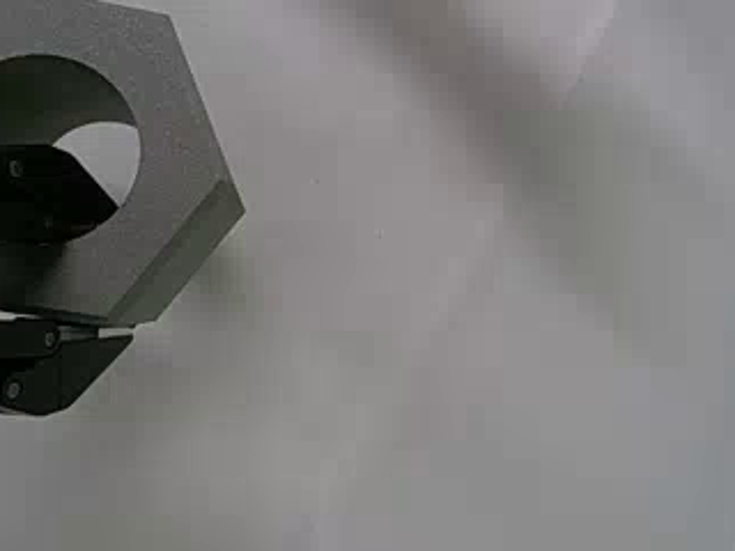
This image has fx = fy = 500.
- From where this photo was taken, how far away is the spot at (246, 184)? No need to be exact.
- Looks like 26 centimeters.
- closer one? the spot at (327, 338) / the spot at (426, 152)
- That's the spot at (327, 338).
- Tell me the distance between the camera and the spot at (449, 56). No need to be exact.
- Maybe 32 centimeters.
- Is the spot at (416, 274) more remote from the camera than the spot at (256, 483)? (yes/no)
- Yes.
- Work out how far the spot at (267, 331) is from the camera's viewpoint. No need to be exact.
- About 25 centimeters from the camera.
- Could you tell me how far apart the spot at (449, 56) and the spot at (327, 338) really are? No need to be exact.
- Around 20 centimeters.
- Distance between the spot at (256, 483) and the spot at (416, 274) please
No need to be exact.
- Just about 14 centimeters.
